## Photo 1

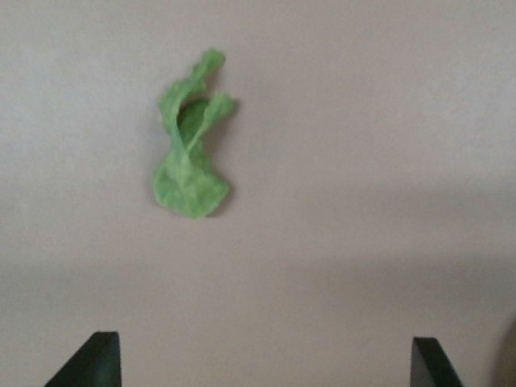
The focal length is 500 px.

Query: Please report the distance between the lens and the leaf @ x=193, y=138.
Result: Approx. 38.1 centimetres
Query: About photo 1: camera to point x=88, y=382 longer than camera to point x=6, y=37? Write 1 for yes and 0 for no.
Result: 0
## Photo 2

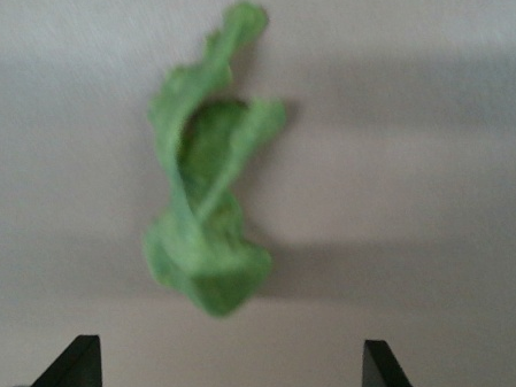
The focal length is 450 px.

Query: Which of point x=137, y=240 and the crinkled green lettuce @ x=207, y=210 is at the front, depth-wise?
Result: The crinkled green lettuce @ x=207, y=210
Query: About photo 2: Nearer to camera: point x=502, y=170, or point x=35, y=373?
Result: Point x=502, y=170
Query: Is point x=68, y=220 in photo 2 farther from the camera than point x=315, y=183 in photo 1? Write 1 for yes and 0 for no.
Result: 0
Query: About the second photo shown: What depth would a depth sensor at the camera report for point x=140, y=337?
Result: Approx. 24.3 centimetres
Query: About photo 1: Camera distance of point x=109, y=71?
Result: Approx. 41.6 centimetres
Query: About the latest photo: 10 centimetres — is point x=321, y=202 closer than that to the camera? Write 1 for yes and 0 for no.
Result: 0
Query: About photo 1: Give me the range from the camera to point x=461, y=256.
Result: Approx. 42.3 centimetres
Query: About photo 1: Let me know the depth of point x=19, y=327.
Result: Approx. 43.9 centimetres
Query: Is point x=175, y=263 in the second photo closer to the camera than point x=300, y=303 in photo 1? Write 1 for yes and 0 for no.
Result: 1
